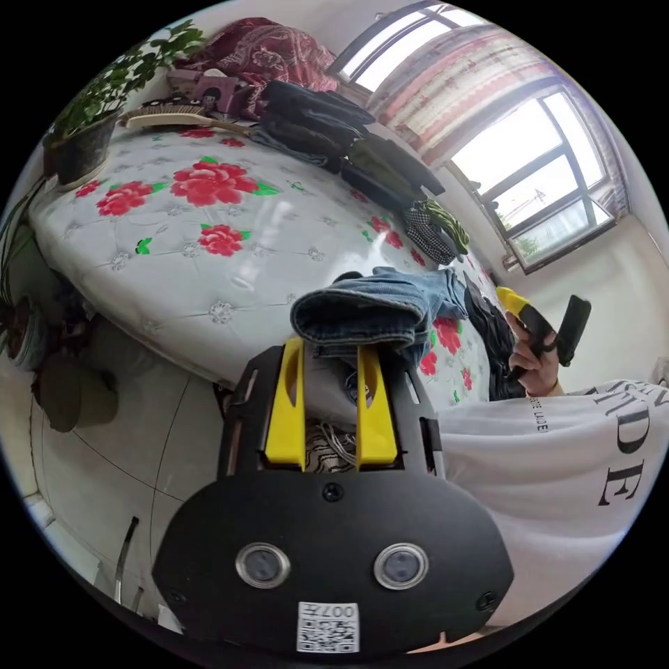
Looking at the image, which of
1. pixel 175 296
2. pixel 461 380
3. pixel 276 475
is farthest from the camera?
pixel 461 380

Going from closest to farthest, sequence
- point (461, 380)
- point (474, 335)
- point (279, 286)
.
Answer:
point (279, 286), point (461, 380), point (474, 335)

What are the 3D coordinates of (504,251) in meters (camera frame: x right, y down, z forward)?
(2.103, -1.095, 1.769)

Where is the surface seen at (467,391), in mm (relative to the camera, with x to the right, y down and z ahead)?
(462, 184, 593)

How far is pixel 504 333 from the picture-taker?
969 mm

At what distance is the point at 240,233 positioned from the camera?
0.32 metres

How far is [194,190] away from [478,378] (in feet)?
3.63

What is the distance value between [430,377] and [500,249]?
2515 mm

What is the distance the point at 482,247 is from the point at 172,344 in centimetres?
282.6

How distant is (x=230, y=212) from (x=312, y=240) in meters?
0.19

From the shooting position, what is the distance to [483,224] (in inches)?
63.71

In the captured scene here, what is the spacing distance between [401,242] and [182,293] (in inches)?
28.42

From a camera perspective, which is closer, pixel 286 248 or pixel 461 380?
pixel 286 248

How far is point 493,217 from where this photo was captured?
164.7 centimetres

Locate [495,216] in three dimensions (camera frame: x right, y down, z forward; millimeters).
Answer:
(1948, -1515, 1649)

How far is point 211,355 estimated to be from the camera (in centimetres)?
25.0

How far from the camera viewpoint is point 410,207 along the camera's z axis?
0.70 metres

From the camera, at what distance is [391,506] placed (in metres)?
0.04

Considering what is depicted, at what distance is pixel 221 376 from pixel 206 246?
0.22m

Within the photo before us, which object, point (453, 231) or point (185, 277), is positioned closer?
point (185, 277)

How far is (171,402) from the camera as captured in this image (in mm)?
738

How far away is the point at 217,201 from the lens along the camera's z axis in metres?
0.30
